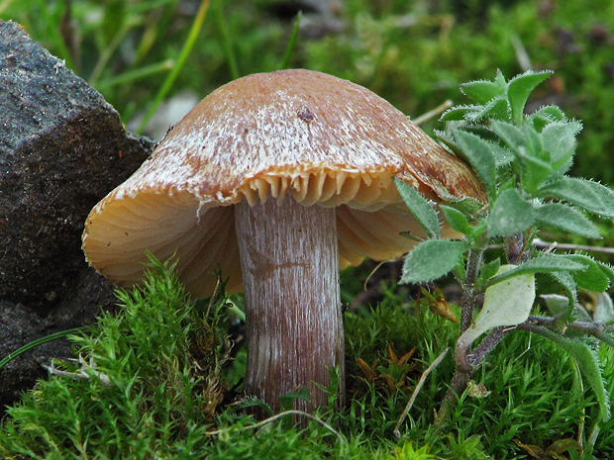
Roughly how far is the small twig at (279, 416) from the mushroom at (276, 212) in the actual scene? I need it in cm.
2.3 centimeters
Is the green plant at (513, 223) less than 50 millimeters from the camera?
no
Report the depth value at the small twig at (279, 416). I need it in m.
0.095 meters
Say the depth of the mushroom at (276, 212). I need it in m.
0.101 meters
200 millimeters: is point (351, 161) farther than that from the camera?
no
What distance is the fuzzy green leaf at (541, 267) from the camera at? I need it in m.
0.083 meters
